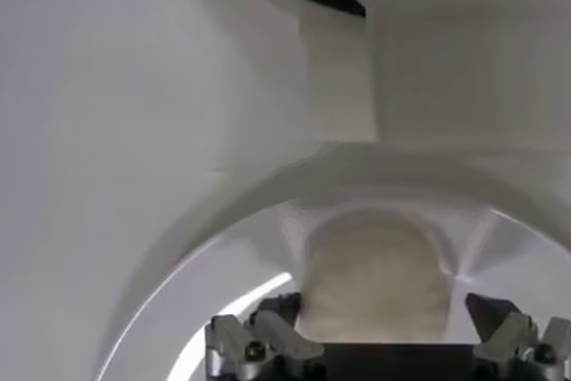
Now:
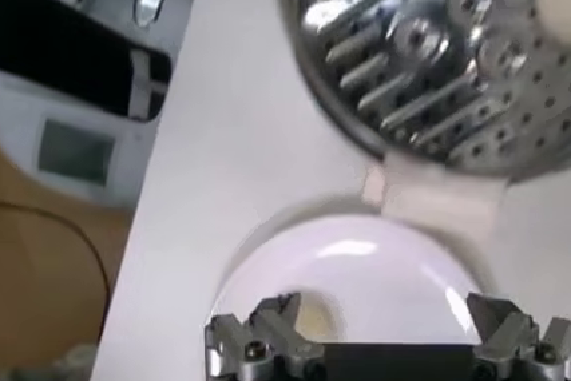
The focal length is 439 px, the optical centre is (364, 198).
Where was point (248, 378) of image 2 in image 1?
on the gripper
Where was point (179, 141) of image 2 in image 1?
out of view
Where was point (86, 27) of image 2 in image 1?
out of view
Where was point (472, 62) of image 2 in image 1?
out of view
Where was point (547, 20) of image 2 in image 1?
out of view
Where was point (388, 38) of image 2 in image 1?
out of view
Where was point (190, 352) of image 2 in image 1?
out of view
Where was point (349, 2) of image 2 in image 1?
out of view
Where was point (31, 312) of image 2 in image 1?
out of view
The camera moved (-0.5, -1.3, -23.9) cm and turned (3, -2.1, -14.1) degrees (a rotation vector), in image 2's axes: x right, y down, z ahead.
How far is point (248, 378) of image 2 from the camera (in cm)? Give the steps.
Same point in image 1: it moves with the camera, so can't triangulate
Estimated depth: about 13.7 cm
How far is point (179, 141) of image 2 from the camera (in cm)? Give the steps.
Same point in image 1: out of view, so can't triangulate
Estimated depth: about 49.4 cm
